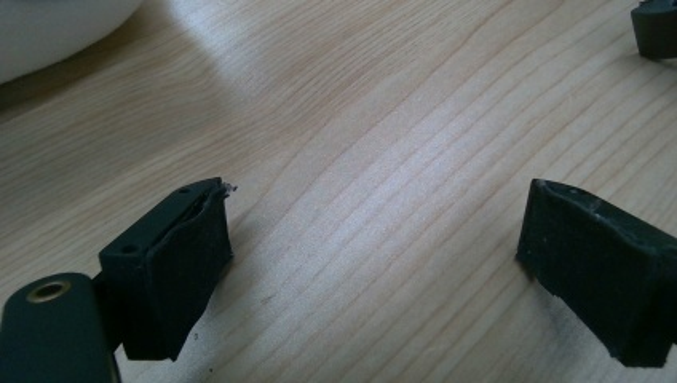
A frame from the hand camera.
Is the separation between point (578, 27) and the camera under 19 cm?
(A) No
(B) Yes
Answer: (B)
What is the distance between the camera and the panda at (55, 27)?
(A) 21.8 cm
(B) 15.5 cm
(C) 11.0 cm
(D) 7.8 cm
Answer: (C)
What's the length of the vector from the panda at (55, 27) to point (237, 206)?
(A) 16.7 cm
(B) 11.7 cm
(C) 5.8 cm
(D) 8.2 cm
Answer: (D)
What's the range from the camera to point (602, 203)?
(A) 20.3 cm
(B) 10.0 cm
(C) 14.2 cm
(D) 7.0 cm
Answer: (D)
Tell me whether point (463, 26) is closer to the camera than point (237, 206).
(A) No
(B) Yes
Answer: (A)
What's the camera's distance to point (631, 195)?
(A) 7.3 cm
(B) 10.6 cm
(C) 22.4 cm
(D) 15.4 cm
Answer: (B)
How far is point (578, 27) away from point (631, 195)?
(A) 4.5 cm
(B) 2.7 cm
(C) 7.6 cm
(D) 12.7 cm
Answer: (C)
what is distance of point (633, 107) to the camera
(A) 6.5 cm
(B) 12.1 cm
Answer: (B)
